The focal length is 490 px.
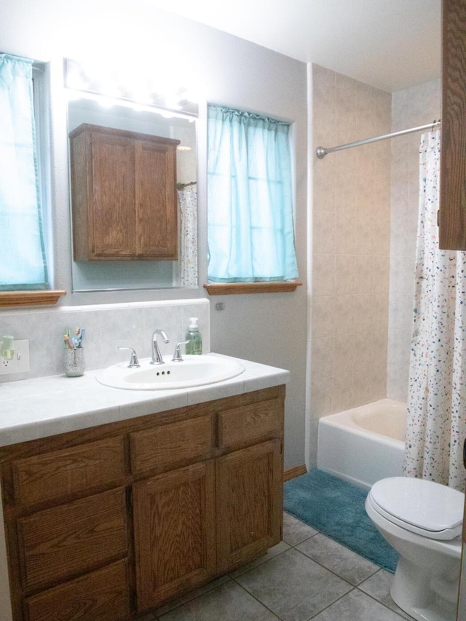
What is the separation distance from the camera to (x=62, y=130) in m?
1.92

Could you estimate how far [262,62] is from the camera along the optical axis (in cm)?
256

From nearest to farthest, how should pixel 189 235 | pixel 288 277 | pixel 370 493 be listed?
pixel 370 493
pixel 189 235
pixel 288 277

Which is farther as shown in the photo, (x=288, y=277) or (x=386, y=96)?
(x=386, y=96)

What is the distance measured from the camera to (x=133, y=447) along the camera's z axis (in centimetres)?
160

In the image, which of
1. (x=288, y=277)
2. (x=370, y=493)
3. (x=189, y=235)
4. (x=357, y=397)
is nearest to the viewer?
(x=370, y=493)

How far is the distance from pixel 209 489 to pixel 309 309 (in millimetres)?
1370

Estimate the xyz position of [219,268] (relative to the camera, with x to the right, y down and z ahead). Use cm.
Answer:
(-7, -21, 247)

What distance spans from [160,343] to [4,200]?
0.88 meters

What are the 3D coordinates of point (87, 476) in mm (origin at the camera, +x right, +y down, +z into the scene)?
(-451, 516, 1511)

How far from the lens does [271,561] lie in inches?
83.2

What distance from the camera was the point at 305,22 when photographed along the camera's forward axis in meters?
2.30

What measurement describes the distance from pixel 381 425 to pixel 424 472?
29.0 inches

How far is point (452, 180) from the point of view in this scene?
84 cm

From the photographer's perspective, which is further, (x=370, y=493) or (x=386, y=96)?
(x=386, y=96)

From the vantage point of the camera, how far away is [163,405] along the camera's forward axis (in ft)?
5.41

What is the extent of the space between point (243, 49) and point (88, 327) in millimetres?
1606

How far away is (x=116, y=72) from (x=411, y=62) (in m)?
1.72

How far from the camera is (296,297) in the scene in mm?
2820

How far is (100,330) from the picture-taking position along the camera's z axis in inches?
80.5

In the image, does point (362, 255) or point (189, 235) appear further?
point (362, 255)

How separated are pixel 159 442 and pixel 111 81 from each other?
1483 millimetres

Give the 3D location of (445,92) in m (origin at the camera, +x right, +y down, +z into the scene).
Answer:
(0.37, -0.38, 0.84)
